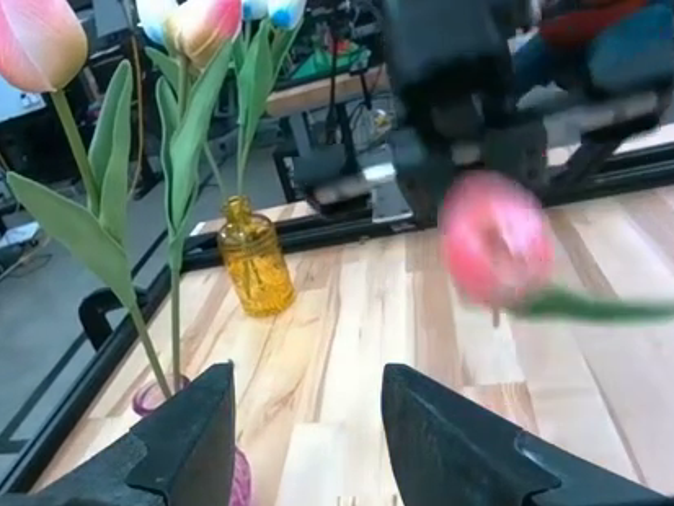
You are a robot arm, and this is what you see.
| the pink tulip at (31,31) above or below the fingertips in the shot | above |
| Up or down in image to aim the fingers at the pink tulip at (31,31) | up |
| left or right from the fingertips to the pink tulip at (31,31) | left |
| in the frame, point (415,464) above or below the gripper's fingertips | below |
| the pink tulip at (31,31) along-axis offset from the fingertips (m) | 0.095 |
